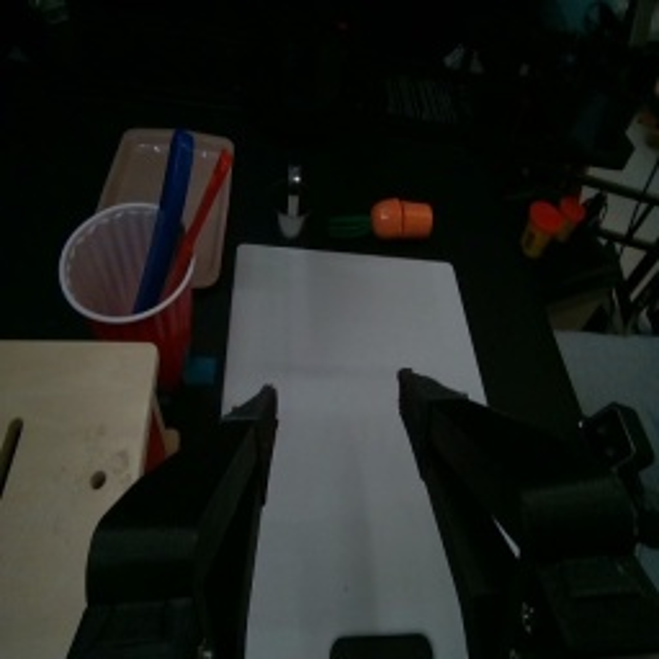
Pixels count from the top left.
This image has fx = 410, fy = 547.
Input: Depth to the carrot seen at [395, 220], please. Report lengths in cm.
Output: Around 53.9 centimetres
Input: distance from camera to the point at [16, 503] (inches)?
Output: Around 9.0 inches
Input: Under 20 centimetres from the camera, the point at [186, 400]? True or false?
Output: False
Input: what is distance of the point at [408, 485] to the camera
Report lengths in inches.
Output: Around 15.6 inches
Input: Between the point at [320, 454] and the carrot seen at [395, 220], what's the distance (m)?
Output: Around 0.264 metres
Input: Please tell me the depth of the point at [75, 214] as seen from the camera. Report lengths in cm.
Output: Around 50.4 centimetres
